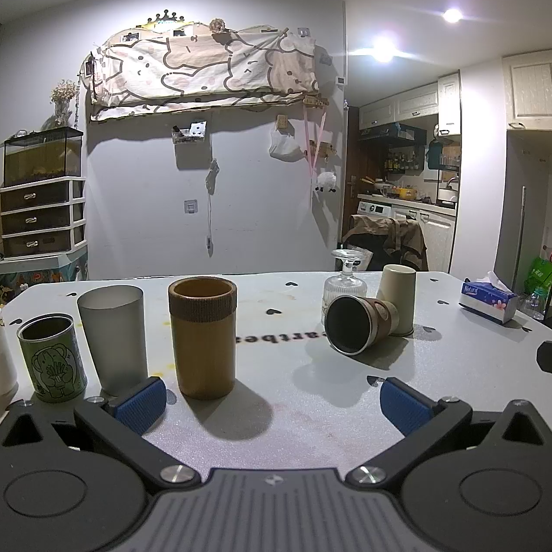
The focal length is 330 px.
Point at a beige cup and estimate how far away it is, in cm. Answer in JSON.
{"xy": [354, 321], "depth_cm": 45.6}
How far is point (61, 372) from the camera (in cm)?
29.3
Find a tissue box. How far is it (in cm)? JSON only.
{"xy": [494, 303], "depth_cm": 54.4}
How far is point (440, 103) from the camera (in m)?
1.810
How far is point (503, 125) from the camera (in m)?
1.304
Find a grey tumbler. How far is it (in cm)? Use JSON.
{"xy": [111, 311], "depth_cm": 29.0}
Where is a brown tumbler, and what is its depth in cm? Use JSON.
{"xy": [202, 303], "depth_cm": 29.5}
